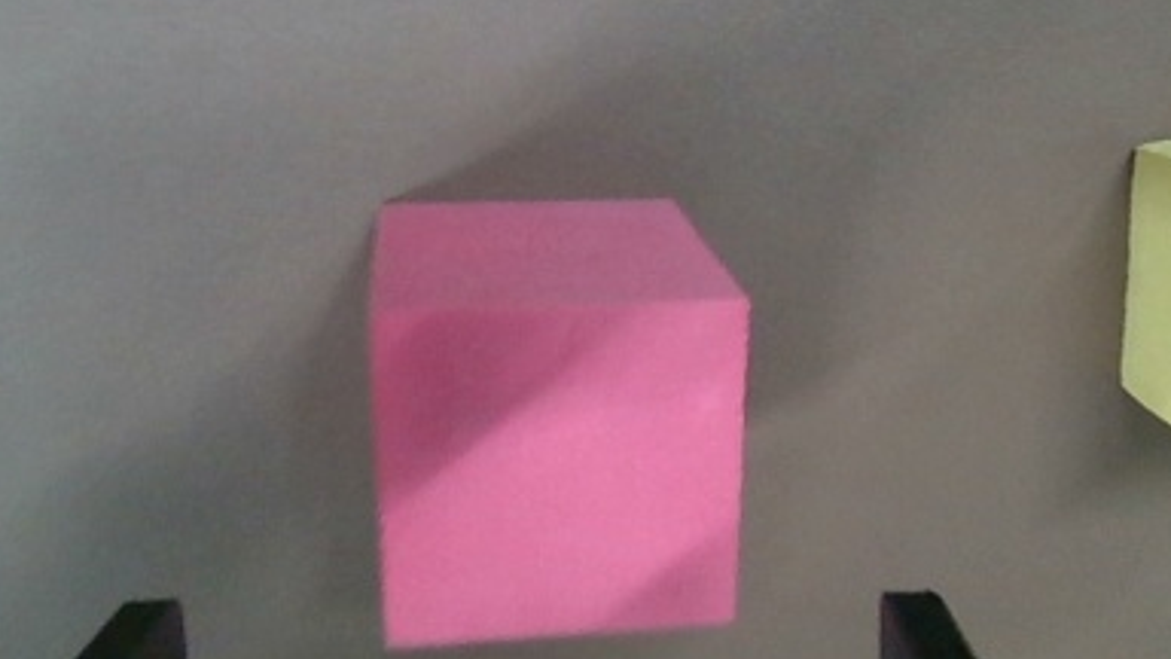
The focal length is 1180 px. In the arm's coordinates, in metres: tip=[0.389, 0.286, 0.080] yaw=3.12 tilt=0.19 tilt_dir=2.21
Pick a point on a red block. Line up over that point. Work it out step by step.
Red block: pixel (562, 416)
Where the gripper would land: (526, 528)
Gap right in the image ≈ 0.006 m
Gap up in the image ≈ 0.018 m
Image right, in the arm's axes = (cos(yaw), sin(yaw)) = (cos(3.12), sin(3.12)) = (-1.000, 0.022)
Image up, in the arm's axes = (-sin(yaw), cos(yaw)) = (-0.022, -1.000)
Move = gap right · image right + gap up · image up = 0.006 · (-1.000, 0.022) + 0.018 · (-0.022, -1.000) = (-0.006, -0.018) m
Goal = tip + move = (0.389, 0.286) + (-0.006, -0.018) = (0.383, 0.268) m
Distance to move = √((-0.006)² + (-0.018)²) = 0.019 m
Lined up before the move (within 0.02 m)? 0.019 < 0.02, so yes
